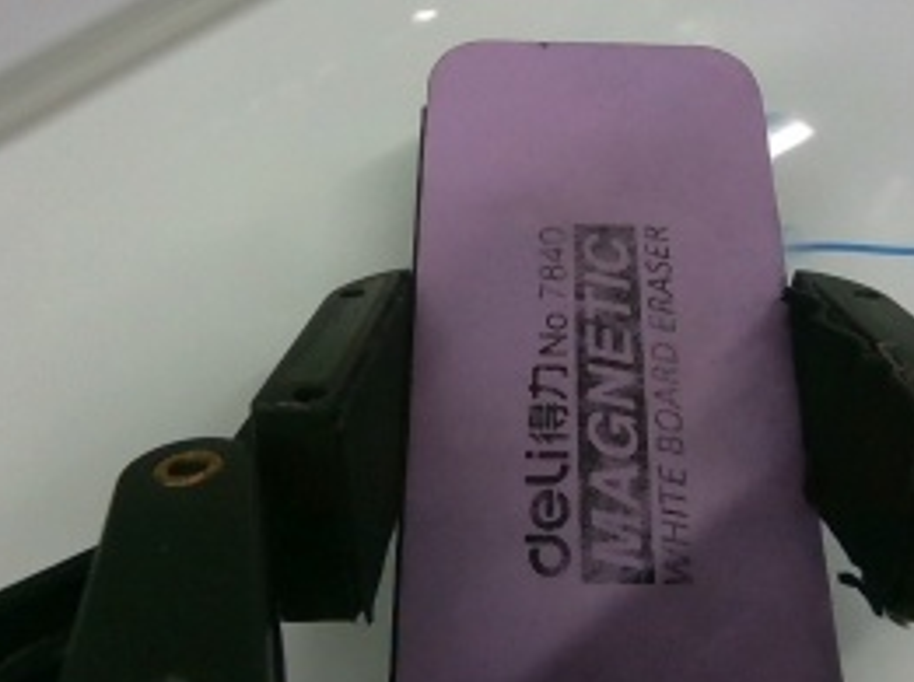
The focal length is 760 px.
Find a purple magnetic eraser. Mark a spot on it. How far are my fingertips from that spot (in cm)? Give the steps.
Where the fingertips would meet: at (593, 355), depth ≈ 11.4 cm
Purple magnetic eraser: at (614, 578), depth ≈ 7.8 cm
Ahead = object depth - fingertip depth = 7.8 - 11.4 = -3.6 cm
Right of the fingertips ≈ -0.1 cm
Down from the fingertips ≈ 2.1 cm
Total distance = √(ahead² + right² + down²) = √((-3.6)² + (-0.1)² + 2.1²) = 4.2 cm
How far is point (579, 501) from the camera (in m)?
0.081
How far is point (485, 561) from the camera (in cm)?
7.9
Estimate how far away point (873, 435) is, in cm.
7.4
